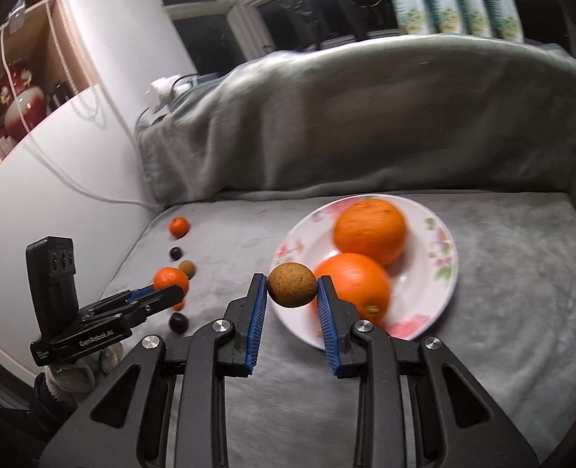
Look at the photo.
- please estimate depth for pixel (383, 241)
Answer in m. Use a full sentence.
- From the lens, pixel (383, 241) is about 0.185 meters away.
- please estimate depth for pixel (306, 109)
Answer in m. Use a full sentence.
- From the lens, pixel (306, 109) is about 0.248 meters away.
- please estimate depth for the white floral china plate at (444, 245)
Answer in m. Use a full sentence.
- From the lens, the white floral china plate at (444, 245) is about 0.179 meters away.
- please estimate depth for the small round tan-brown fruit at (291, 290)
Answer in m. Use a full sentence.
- From the lens, the small round tan-brown fruit at (291, 290) is about 0.115 meters away.
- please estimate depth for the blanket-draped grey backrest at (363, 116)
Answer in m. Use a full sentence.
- From the lens, the blanket-draped grey backrest at (363, 116) is about 0.234 meters away.
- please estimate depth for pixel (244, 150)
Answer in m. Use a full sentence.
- From the lens, pixel (244, 150) is about 0.342 meters away.
